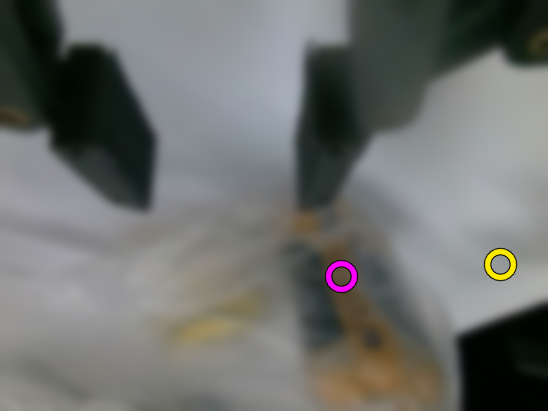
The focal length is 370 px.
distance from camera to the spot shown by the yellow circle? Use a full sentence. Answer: The image puts the spot shown by the yellow circle at a depth of 416 mm.
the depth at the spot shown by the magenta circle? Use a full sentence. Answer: From the viewpoint of this photo, the spot shown by the magenta circle is 228 mm away.
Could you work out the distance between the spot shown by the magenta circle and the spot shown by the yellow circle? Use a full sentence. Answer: From the spot shown by the magenta circle to the spot shown by the yellow circle it is 281 mm.
